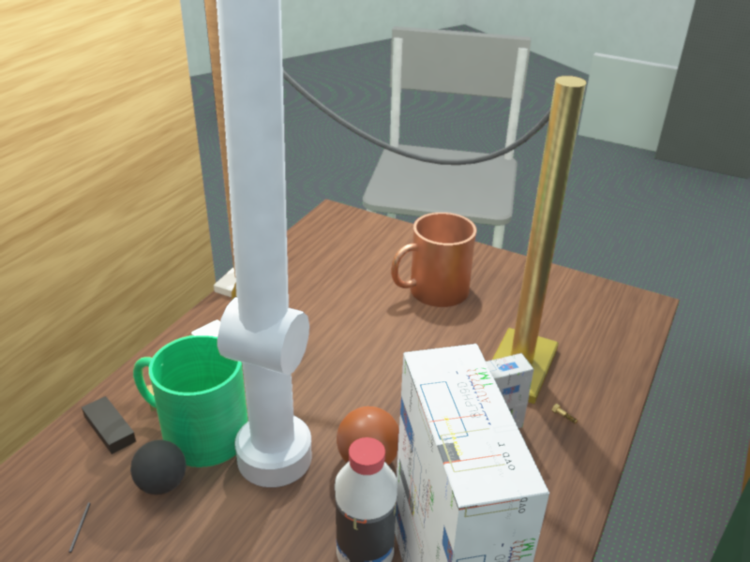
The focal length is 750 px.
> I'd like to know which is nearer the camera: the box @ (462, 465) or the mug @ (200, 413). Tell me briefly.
Closer: the box
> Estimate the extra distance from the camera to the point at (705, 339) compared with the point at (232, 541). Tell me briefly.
Just about 171.4 cm.
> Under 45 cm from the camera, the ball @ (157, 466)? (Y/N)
N
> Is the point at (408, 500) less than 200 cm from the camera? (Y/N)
Y
